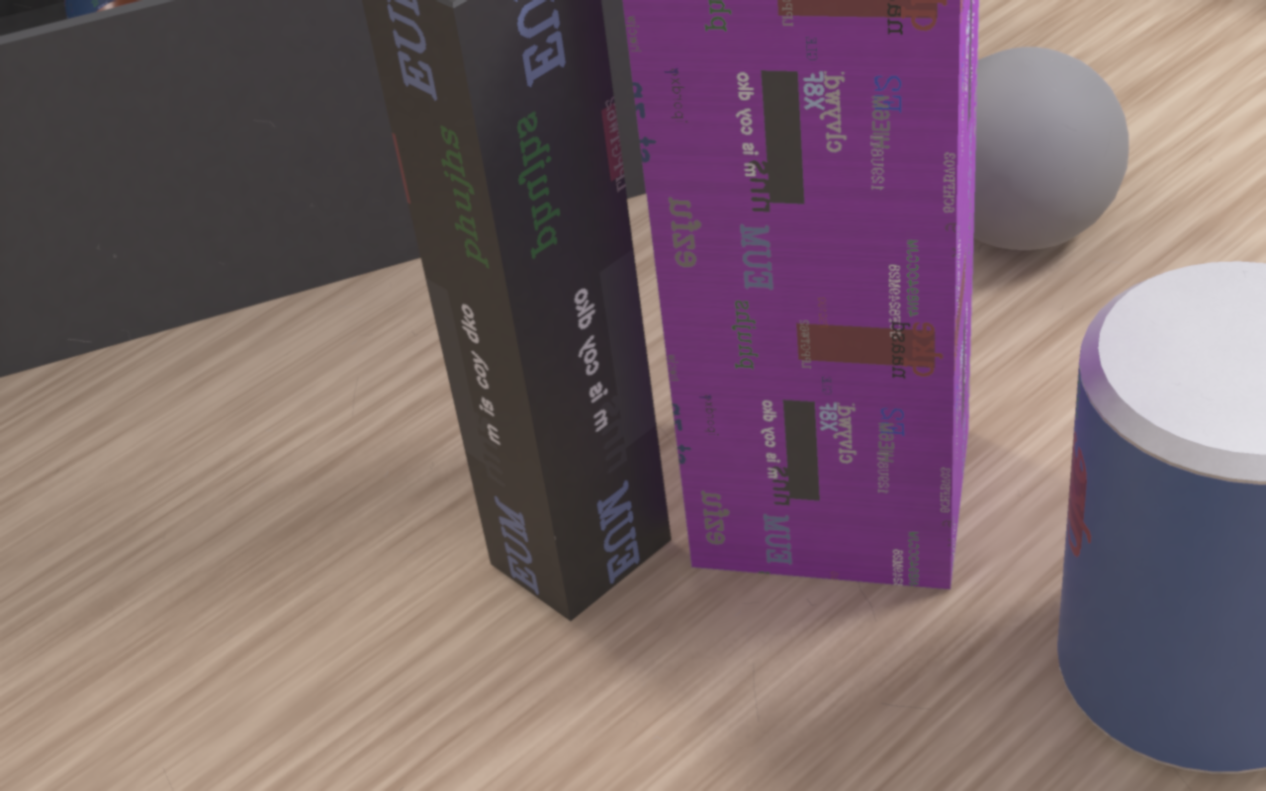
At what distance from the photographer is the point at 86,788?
1.617ft

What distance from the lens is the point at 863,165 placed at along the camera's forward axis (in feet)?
1.385

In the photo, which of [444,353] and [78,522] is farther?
[78,522]

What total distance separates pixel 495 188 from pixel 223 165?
0.705 ft

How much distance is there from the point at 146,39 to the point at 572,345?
198 mm

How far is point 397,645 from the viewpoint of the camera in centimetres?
51.9

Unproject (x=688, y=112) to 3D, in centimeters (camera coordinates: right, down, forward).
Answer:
(1.3, -6.5, 42.2)

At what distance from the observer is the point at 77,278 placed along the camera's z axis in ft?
2.016

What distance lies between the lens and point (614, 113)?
0.439 m

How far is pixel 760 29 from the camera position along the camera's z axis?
0.404m

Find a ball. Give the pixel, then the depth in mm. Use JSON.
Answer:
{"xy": [1043, 148], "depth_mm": 575}

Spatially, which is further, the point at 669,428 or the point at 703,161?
the point at 669,428

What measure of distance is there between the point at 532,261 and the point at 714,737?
138mm

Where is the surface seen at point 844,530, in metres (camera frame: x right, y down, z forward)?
(0.058, 0.037, 0.505)

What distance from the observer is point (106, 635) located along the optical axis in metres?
0.534

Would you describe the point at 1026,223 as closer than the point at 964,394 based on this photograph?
No

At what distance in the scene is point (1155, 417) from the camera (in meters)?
0.399

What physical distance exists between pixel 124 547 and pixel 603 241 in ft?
0.656
